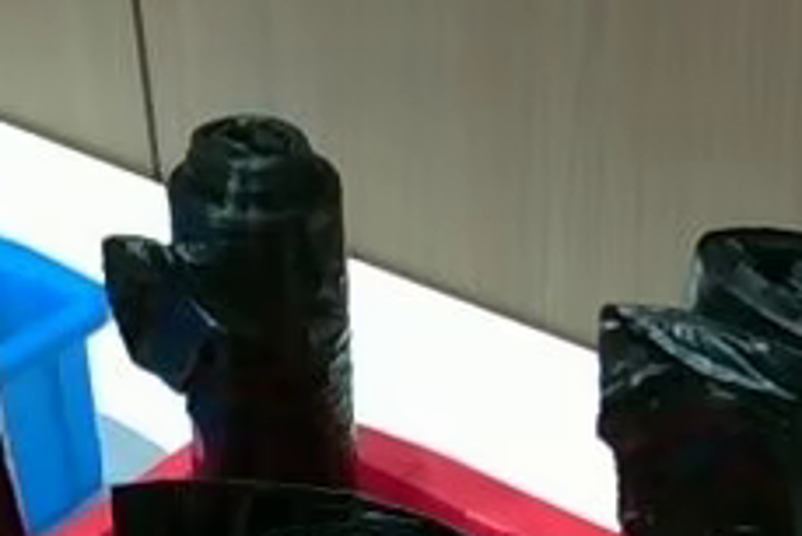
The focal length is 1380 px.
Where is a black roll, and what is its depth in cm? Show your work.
Location: (236, 313)
Endpoints: (114, 308), (345, 298)
Span in the image = √((345 − 114)² + (308 − 298)²) = 231 px
True span ≈ 5.2 cm
Distance = focal length × true span ÷ span in the image = 1380 × 5.2 ÷ 231 = 31.1 cm
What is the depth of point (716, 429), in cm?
22.7
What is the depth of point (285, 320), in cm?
29.6
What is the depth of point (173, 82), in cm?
62.7
